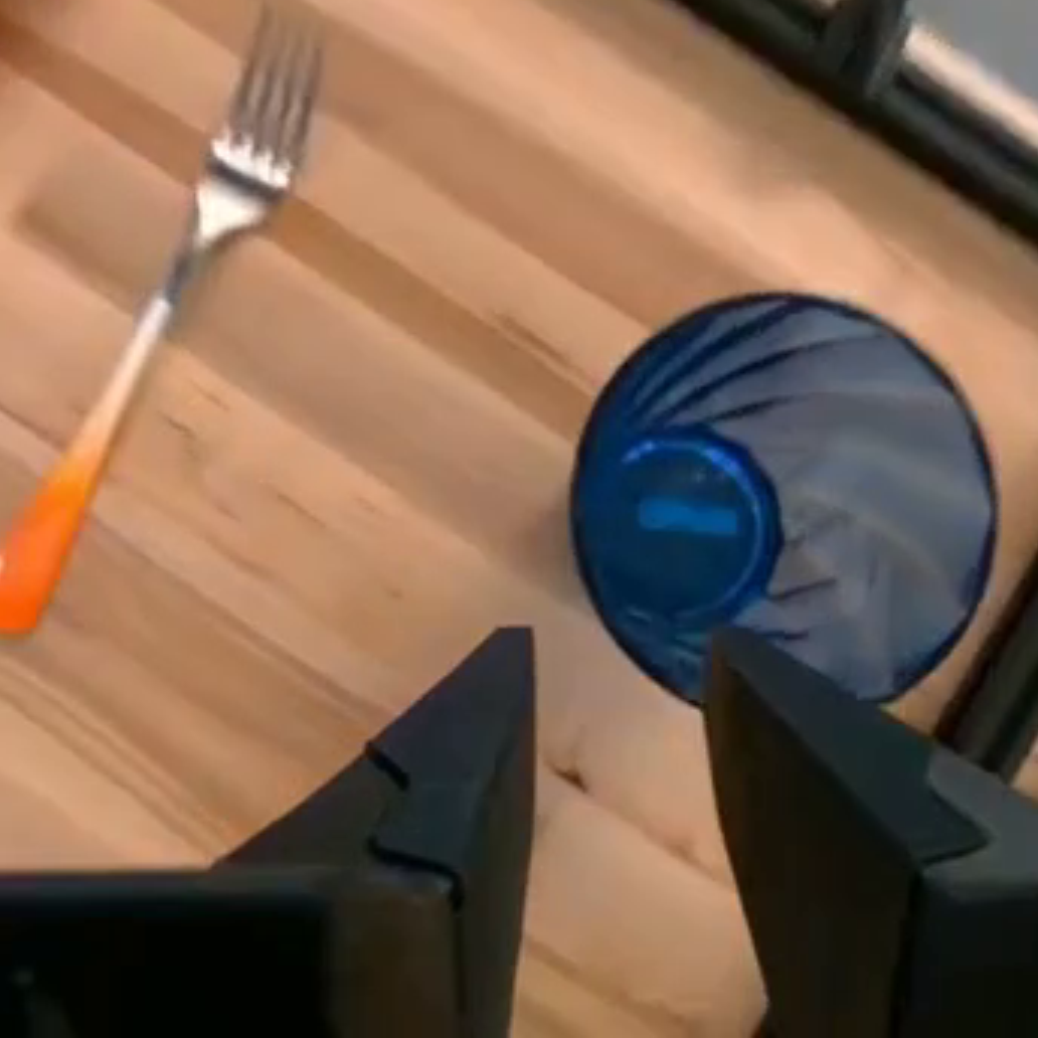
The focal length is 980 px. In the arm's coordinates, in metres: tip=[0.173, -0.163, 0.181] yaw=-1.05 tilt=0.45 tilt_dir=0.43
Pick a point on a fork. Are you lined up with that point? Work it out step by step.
Fork: at (254, 161)
Spot straight below the gripper: (543, 614)
Error right in the picture: about -0.092 m
Error up in the picture: about 0.143 m
Picture right, in the arm's axes = (cos(yaw), sin(yaw)) = (cos(-1.05), sin(-1.05)) = (0.498, -0.867)
Picture up, in the arm's axes = (-sin(yaw), cos(yaw)) = (0.867, 0.498)
Move = error right * picture right + error up * picture up = -0.092 * (0.498, -0.867) + 0.143 * (0.867, 0.498) = (0.078, 0.151) m
Goal = tip + move = (0.173, -0.163) + (0.078, 0.151) = (0.251, -0.012) m
Distance to move = sqrt(0.078^2 + 0.151^2) = 0.170 m
Lined up (within 0.02 m)? 0.170 >= 0.02, so no
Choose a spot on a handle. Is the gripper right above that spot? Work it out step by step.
Handle: at (19, 574)
Spot straight below the gripper: (543, 614)
Error right in the picture: about -0.159 m
Error up in the picture: about 0.012 m
Picture right, in the arm's axes = (cos(yaw), sin(yaw)) = (cos(-1.05), sin(-1.05)) = (0.498, -0.867)
Picture up, in the arm's axes = (-sin(yaw), cos(yaw)) = (0.867, 0.498)
Move = error right * picture right + error up * picture up = -0.159 * (0.498, -0.867) + 0.012 * (0.867, 0.498) = (-0.069, 0.144) m
Goal = tip + move = (0.173, -0.163) + (-0.069, 0.144) = (0.104, -0.019) m
Distance to move = sqrt((-0.069)^2 + 0.144^2) = 0.160 m
Lined up (within 0.02 m)? 0.160 >= 0.02, so no
